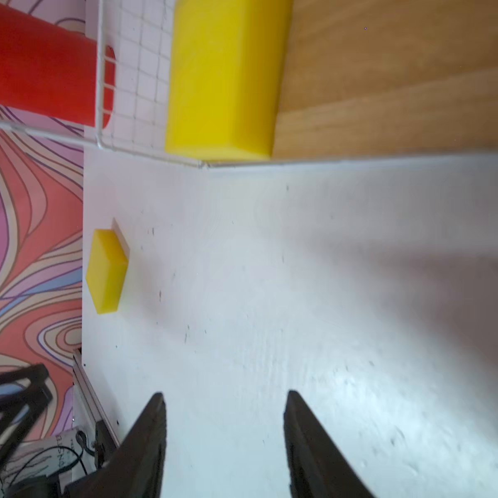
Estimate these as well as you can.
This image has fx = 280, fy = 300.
If the yellow sponge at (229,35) were put where the red cup is and the red cup where the yellow sponge is, would the red cup be moving toward the camera?
yes
If the red cup is handed over to where the yellow sponge sits, which way does it travel in the image, left or right?
right
If the yellow sponge is to end up where the red cup is now, must it go right or left in the camera view?
left
If the red cup and the yellow sponge were lined up directly in front of the lens without changing how far each is from it, which would stay fully visible, the red cup or the yellow sponge?
the yellow sponge
